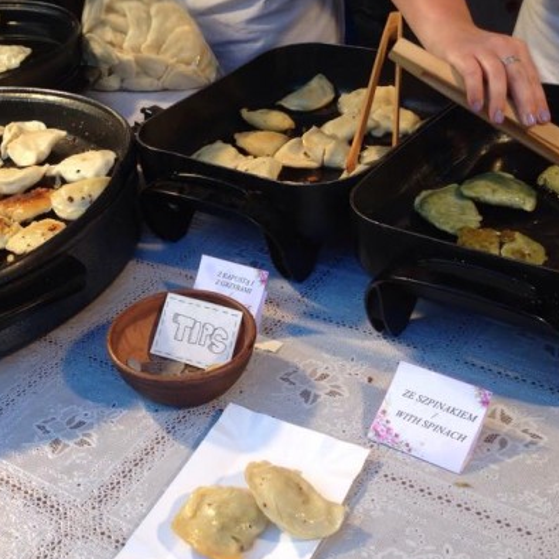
greater camera distance (the small wooden bowl at (179,385), the plastic bag of raw pierogi at (139,27)): The plastic bag of raw pierogi.
the small wooden bowl at (179,385) - width: 0.4 ft.
breadth of the black rectangular electric skillet at (251,196): 0.8 ft.
lens-to-black rectangular electric skillet at (251,196) distance: 4.5 ft.
the small wooden bowl at (179,385)–the plastic bag of raw pierogi at (139,27) distance: 2.5 ft.
